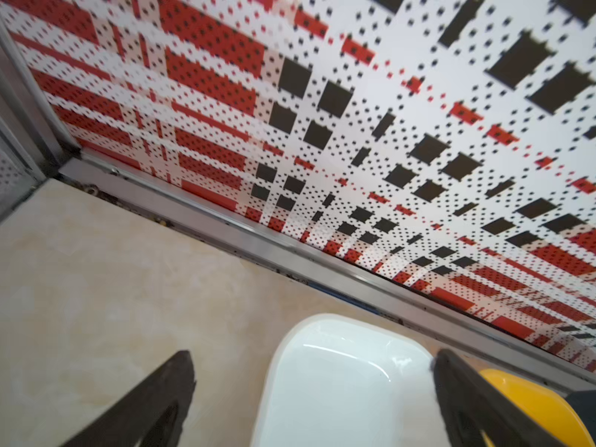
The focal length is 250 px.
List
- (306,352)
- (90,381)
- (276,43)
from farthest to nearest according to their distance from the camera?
1. (306,352)
2. (90,381)
3. (276,43)

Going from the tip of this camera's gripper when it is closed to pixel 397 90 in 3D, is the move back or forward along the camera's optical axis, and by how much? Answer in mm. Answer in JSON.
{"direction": "forward", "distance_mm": 62}

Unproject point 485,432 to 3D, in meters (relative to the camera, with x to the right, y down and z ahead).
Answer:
(0.051, 0.053, 0.066)

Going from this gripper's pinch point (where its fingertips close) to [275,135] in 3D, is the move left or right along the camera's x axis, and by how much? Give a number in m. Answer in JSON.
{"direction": "left", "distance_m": 0.023}

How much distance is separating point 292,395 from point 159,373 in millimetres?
180

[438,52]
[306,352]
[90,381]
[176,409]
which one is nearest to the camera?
[176,409]

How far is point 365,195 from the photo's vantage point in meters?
0.243

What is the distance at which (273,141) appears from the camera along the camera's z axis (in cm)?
21.9

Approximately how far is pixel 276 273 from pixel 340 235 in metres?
0.089

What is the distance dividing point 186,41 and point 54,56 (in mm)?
121

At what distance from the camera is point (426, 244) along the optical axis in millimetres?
279

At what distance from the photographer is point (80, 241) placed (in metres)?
0.232

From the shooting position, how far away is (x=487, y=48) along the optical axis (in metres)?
0.129

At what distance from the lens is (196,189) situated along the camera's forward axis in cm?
30.1

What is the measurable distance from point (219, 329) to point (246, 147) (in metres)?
0.158

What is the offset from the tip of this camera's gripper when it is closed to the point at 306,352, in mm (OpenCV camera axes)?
(4, 69, 150)

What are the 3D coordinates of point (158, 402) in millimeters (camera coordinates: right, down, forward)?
(-41, 50, 77)

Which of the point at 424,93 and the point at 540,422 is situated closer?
the point at 424,93

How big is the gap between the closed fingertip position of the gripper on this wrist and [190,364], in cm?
4.5

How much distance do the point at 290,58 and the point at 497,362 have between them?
439mm

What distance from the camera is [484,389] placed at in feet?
0.229

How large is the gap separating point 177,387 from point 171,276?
0.174 metres

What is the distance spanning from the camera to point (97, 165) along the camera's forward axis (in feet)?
0.938

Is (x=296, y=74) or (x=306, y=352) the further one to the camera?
(x=306, y=352)

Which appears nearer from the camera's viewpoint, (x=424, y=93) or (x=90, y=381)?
(x=424, y=93)

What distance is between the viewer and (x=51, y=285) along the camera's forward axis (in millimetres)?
211

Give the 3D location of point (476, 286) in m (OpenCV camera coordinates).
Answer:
(0.236, 0.077, 0.318)
